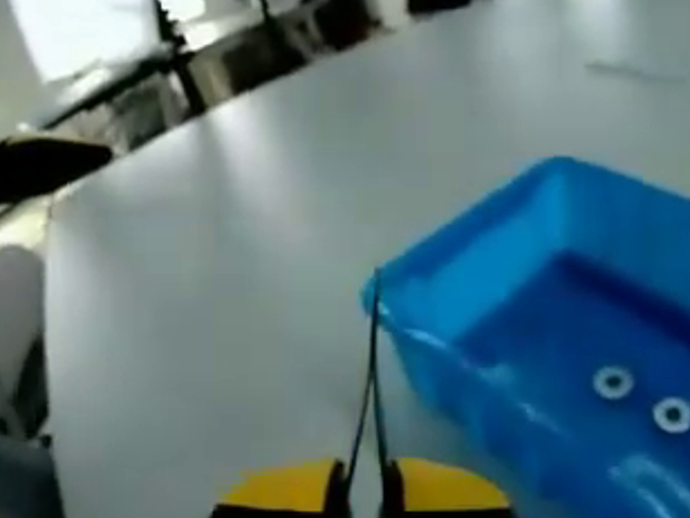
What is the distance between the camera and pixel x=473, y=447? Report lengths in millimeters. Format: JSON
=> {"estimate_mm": 167}
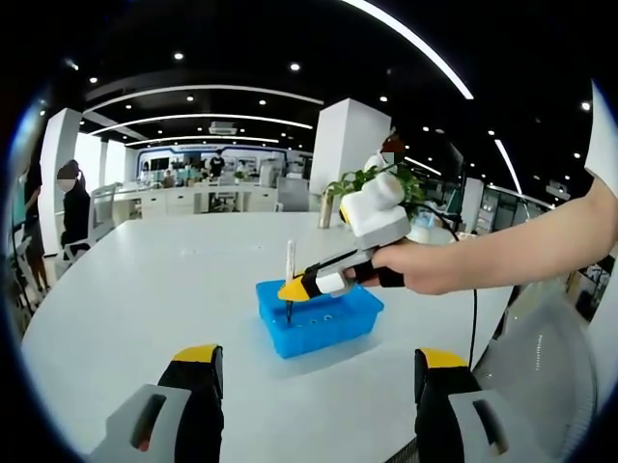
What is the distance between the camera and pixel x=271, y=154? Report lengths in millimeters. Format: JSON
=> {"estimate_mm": 4434}
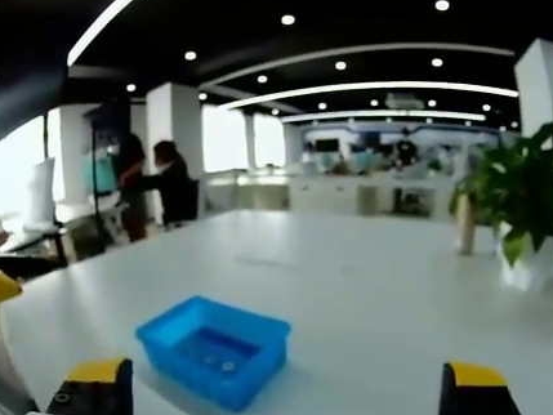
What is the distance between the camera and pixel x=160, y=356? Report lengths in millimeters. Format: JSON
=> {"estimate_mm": 273}
